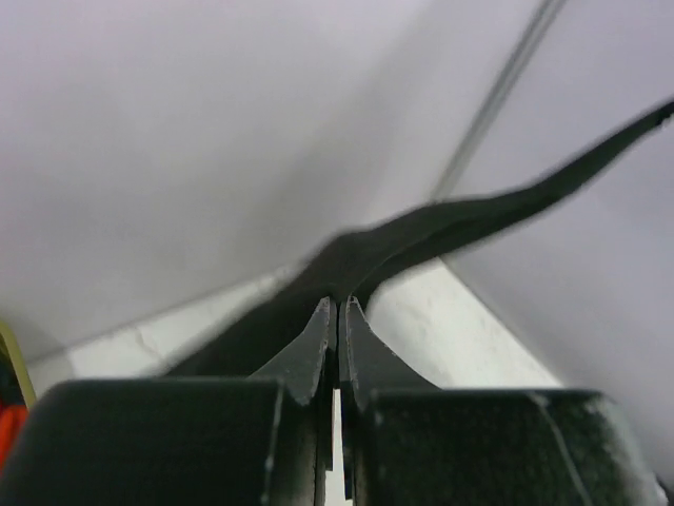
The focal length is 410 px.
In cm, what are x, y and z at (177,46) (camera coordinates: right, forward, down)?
(-15.0, 37.2, -18.9)

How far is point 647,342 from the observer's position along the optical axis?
720mm

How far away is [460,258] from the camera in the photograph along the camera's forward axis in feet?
3.212

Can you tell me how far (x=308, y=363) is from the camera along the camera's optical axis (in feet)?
0.288

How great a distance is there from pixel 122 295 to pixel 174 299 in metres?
0.089

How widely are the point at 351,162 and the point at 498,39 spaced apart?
0.315 meters

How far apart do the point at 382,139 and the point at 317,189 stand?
0.135 metres

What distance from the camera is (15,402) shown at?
42.4cm

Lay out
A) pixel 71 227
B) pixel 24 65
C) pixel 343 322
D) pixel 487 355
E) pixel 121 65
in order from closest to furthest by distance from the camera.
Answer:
pixel 343 322 → pixel 24 65 → pixel 121 65 → pixel 71 227 → pixel 487 355

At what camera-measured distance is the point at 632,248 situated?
0.697 m

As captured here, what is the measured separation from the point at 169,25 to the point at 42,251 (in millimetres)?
276

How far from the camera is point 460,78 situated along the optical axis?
0.680 meters

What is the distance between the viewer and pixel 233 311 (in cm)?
70.6

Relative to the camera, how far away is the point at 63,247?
0.454 metres

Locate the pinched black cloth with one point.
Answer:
(421,227)

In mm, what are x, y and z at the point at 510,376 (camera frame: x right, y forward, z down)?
(318, 781, 232)

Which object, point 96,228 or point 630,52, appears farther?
point 630,52

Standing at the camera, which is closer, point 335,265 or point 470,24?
point 335,265
